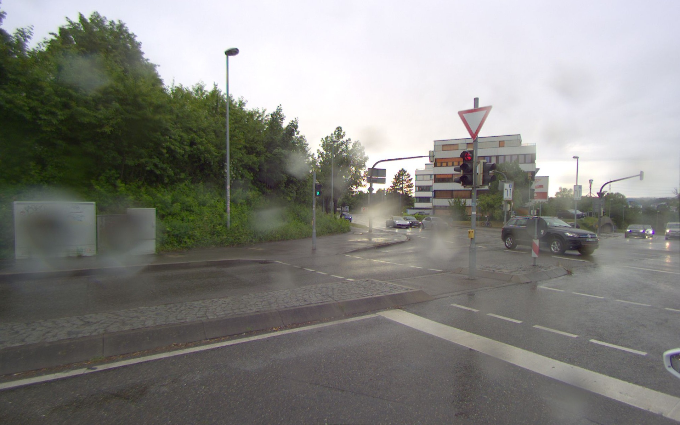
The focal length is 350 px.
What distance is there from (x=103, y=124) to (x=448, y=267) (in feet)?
42.3

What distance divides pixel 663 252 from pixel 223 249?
66.3 feet

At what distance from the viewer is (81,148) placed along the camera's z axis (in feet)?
42.6

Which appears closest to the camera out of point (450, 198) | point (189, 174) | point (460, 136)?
point (460, 136)

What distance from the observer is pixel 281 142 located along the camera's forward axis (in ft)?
74.5

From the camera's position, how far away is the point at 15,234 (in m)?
9.48

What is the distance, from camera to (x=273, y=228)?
58.8 feet

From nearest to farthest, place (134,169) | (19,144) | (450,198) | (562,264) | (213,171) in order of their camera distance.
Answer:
(562,264) < (19,144) < (134,169) < (213,171) < (450,198)

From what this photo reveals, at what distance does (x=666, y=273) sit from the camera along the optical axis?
32.3ft

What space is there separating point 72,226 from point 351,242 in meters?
10.6

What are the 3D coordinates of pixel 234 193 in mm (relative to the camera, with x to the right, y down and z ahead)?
(-5717, -1087, 18497)

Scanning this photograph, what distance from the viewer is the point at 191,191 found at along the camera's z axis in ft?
54.5

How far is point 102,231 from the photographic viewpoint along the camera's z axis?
1061 centimetres

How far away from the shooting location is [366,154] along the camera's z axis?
4952cm

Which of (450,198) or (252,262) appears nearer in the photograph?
(252,262)

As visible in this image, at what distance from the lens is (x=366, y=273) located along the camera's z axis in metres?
8.85

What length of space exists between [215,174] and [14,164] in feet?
27.6

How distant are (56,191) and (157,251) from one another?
3.81 m

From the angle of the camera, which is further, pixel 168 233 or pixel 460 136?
pixel 168 233

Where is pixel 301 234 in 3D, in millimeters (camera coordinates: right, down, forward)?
(-2342, 1075, 19721)

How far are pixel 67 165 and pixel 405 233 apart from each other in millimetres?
19193

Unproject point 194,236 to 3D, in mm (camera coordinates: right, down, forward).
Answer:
(-5664, 768, 13363)

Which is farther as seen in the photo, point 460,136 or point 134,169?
point 134,169
